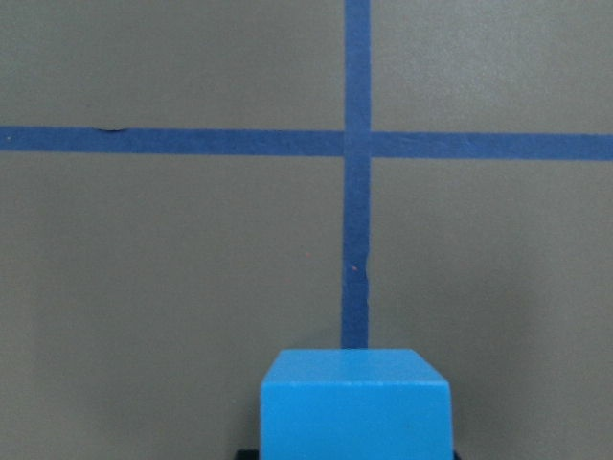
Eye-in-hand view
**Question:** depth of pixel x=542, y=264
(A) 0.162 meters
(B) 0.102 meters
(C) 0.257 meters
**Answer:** A

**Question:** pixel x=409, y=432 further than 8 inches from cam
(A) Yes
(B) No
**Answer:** B

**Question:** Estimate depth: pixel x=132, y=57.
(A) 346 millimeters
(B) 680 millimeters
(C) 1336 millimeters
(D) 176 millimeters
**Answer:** D

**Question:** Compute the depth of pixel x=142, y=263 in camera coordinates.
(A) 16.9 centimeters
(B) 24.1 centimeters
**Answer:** A

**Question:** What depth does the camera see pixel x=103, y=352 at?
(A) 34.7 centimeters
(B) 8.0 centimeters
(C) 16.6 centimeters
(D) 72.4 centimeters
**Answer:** C

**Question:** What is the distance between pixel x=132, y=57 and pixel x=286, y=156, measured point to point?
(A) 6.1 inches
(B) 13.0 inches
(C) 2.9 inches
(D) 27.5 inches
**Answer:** C

